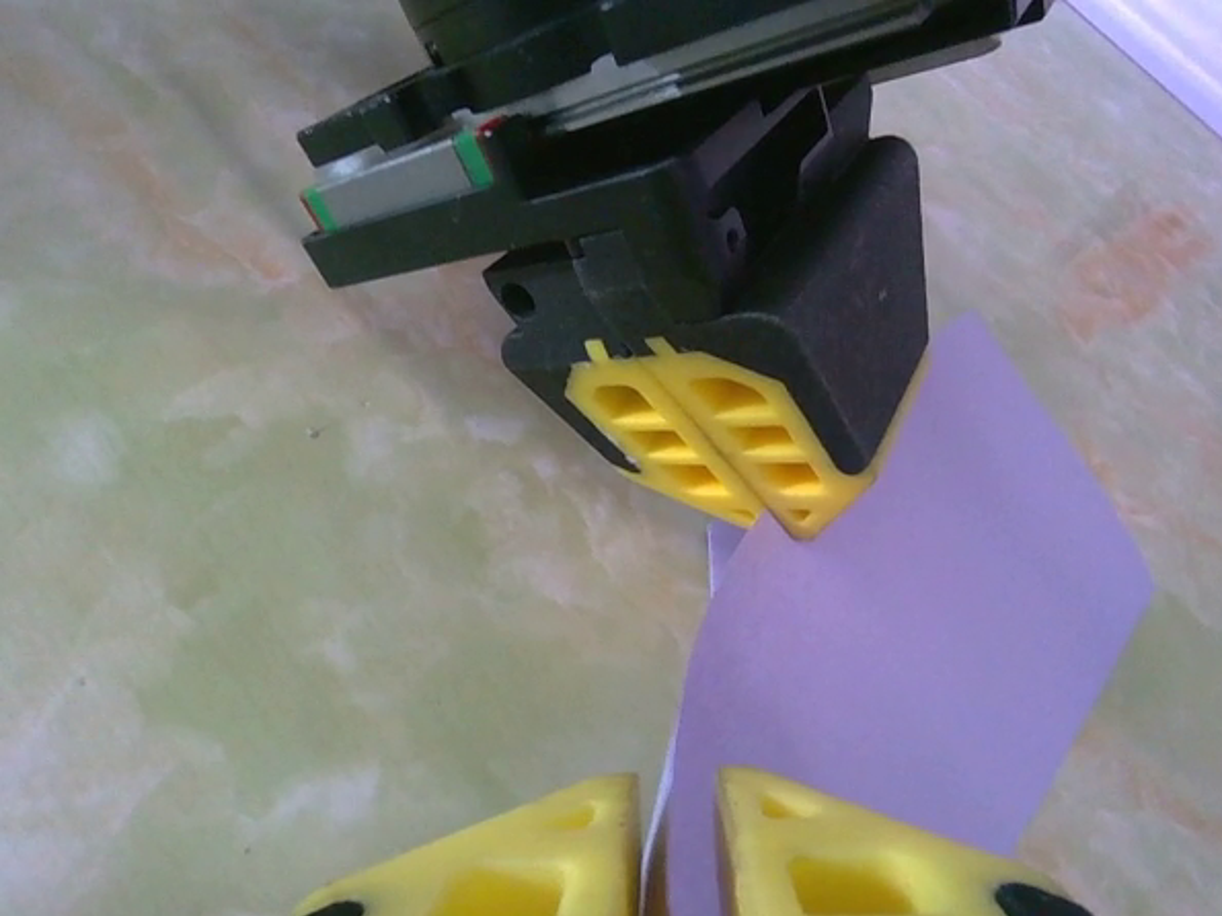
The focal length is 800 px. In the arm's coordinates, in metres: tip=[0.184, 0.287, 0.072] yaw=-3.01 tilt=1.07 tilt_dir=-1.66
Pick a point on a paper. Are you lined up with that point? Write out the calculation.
Paper: at (910, 662)
Spot straight below the gripper: (551, 885)
Gap right in the picture: about 0.077 m
Gap up in the picture: about 0.046 m
Picture right, in the arm's axes = (cos(yaw), sin(yaw)) = (cos(-3.01), sin(-3.01)) = (-0.991, -0.131)
Picture up, in the arm's axes = (-sin(yaw), cos(yaw)) = (0.131, -0.991)
Move = gap right * picture right + gap up * picture up = 0.077 * (-0.991, -0.131) + 0.046 * (0.131, -0.991) = (-0.070, -0.056) m
Goal = tip + move = (0.184, 0.287) + (-0.070, -0.056) = (0.114, 0.231) m
Distance to move = sqrt((-0.070)^2 + (-0.056)^2) = 0.090 m
Lined up (within 0.02 m)? 0.090 >= 0.02, so no
